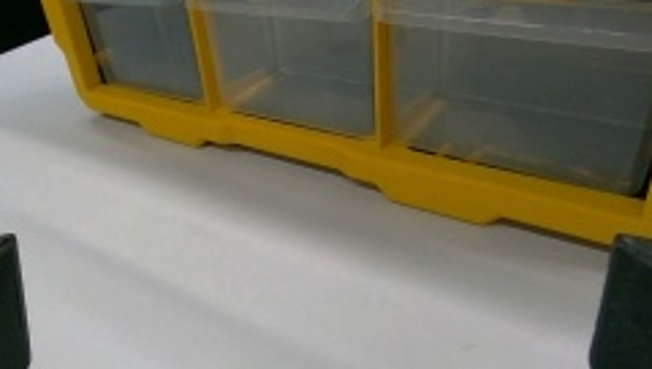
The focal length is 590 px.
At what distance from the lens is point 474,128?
27.7 centimetres

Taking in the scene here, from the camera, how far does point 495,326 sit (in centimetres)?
22.8

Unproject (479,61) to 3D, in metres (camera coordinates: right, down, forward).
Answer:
(0.063, -0.052, 0.261)

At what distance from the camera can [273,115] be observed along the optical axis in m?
0.345

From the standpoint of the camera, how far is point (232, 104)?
1.178 ft

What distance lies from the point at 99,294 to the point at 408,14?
0.605ft

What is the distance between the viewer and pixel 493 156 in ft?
0.907

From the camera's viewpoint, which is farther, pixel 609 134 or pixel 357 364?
pixel 609 134

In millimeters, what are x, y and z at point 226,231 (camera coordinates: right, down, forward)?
(-51, 24, 296)

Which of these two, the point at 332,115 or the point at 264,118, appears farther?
the point at 264,118

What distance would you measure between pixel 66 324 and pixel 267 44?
0.178 m

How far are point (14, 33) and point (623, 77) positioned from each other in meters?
1.449

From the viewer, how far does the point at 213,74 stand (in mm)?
357

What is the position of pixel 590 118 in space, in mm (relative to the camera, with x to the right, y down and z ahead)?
(102, -25, 246)

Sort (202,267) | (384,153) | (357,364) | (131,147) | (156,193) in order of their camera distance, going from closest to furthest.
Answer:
1. (357,364)
2. (202,267)
3. (384,153)
4. (156,193)
5. (131,147)

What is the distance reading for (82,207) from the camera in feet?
1.082

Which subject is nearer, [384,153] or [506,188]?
[506,188]

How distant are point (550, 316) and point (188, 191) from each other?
0.198m

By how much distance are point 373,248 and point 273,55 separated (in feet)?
0.404

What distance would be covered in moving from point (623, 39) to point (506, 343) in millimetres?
113

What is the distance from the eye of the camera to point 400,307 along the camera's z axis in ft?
0.787

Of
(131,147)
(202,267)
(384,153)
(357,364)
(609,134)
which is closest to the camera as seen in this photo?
(357,364)

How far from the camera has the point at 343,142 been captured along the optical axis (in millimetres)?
316
